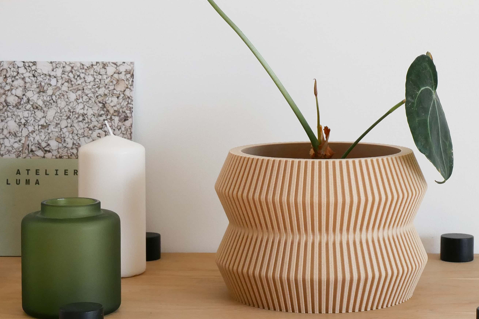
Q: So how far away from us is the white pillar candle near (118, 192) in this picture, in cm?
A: Approximately 104.5 centimeters
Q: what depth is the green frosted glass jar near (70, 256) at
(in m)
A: Approximately 0.904 meters
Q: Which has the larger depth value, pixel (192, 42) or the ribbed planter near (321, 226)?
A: Pixel (192, 42)
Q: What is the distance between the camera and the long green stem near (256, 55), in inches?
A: Approximately 37.5 inches
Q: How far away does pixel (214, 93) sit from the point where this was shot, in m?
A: Approximately 1.170 meters
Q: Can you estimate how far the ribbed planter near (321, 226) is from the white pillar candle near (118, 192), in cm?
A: Approximately 24.6 centimeters
